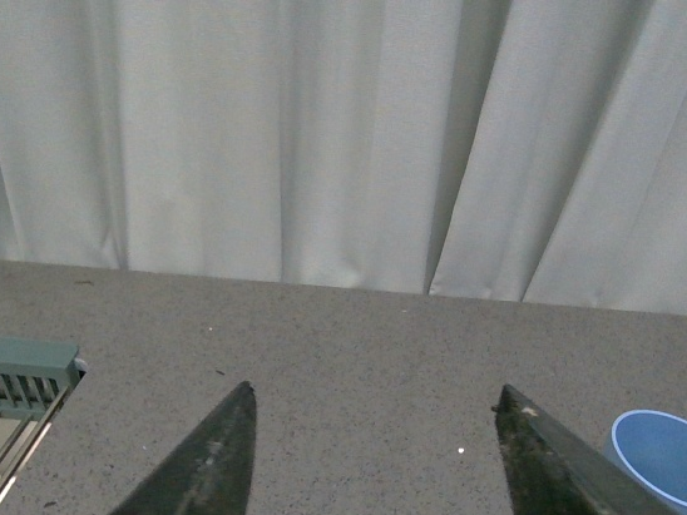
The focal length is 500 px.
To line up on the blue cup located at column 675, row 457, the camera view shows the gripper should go down.
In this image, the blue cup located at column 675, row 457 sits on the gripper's right.
